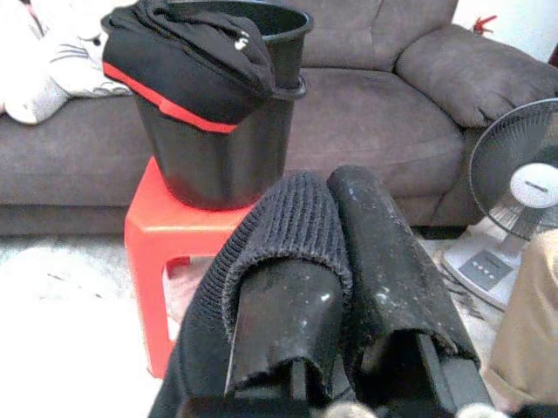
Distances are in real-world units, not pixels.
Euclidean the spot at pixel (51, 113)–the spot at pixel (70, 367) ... 58.1 cm.
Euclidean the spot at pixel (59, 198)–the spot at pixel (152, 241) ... 46.9 cm.
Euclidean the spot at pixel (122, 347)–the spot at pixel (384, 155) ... 77.3 cm.
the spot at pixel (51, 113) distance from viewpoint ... 82.2 cm.
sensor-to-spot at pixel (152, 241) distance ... 56.3 cm.
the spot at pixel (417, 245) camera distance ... 6.8 cm.
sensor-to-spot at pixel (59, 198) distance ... 87.7 cm.
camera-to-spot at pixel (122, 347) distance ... 83.0 cm.
